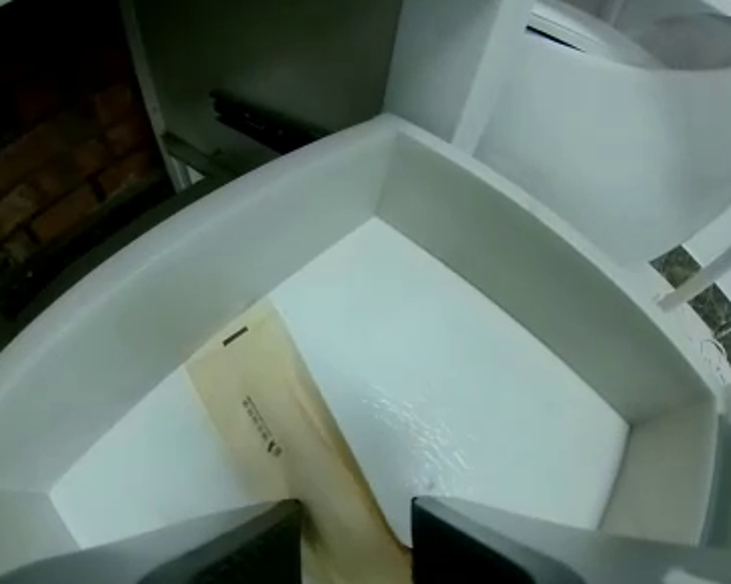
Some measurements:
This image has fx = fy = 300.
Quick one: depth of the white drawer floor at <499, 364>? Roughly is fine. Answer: 145 mm
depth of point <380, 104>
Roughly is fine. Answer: 172 mm
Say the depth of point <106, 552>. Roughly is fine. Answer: 41 mm
